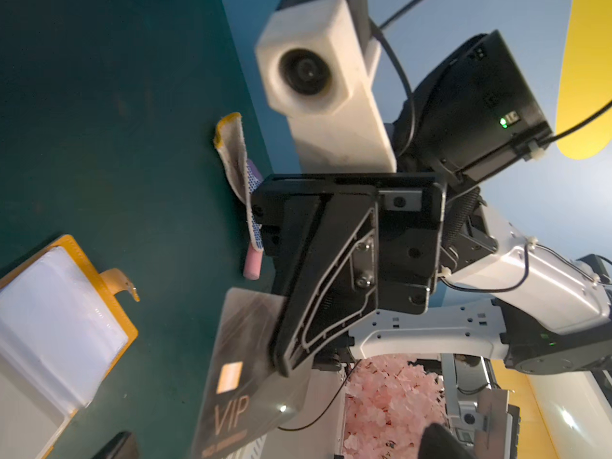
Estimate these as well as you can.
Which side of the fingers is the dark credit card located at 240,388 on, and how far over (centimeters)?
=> 1.1 cm left, more or less.
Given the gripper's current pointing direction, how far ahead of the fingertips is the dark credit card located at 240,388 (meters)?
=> 0.021 m more.
